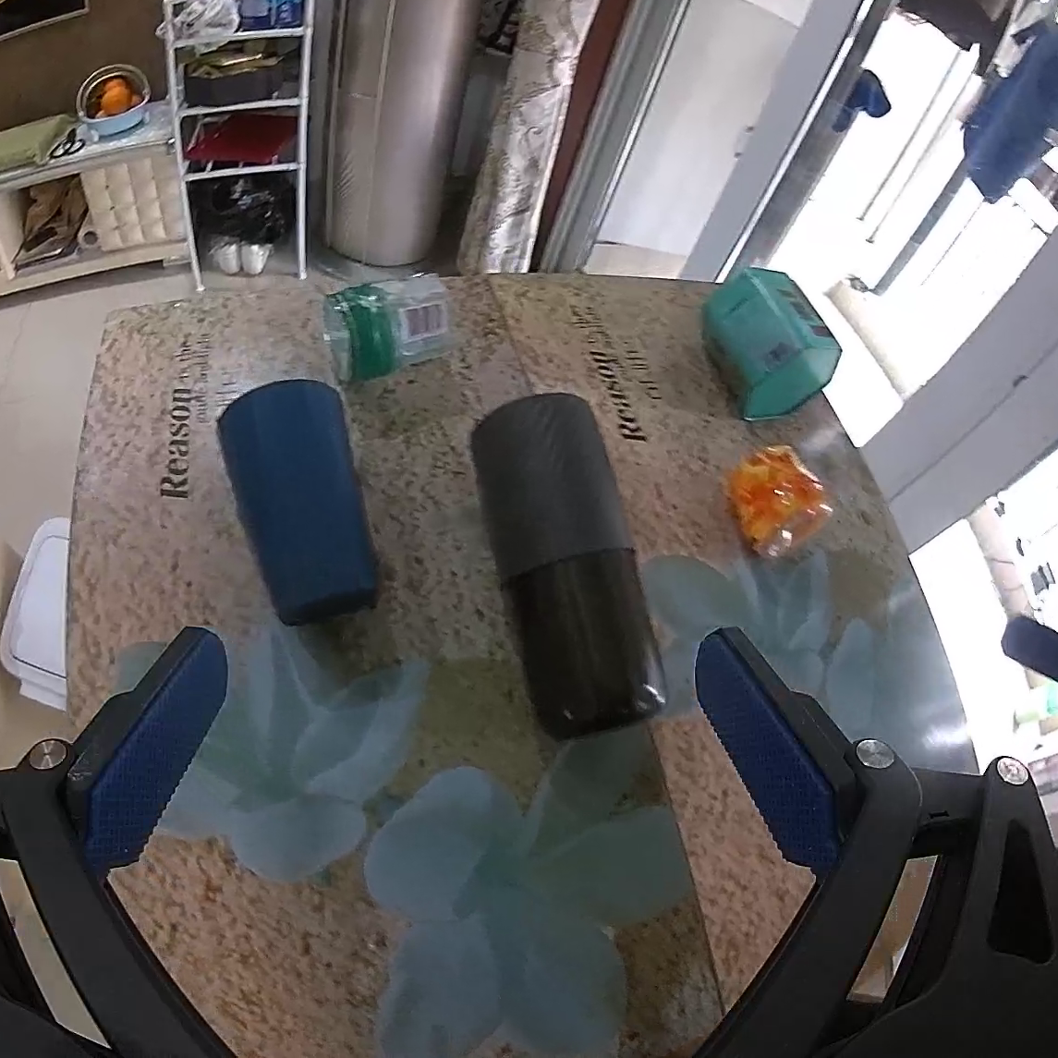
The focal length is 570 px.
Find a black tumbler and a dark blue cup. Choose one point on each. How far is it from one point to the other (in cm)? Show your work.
Black tumbler: at (562, 583), depth ~ 26.5 cm
Dark blue cup: at (297, 504), depth ~ 26.7 cm
Gap in the image plane ~ 13.4 cm
Depth gap = 26.7 - 26.5 = 0.2 cm
Distance = sqrt(gap in the image plane**2 + depth gap**2) = sqrt(13.4**2 + 0.2**2) = 13.4 cm
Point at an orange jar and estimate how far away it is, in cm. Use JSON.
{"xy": [778, 499], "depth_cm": 33.6}
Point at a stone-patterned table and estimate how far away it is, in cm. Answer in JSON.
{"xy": [483, 827], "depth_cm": 25.4}
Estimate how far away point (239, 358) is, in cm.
38.3
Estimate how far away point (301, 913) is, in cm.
21.2
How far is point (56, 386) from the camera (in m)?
1.181
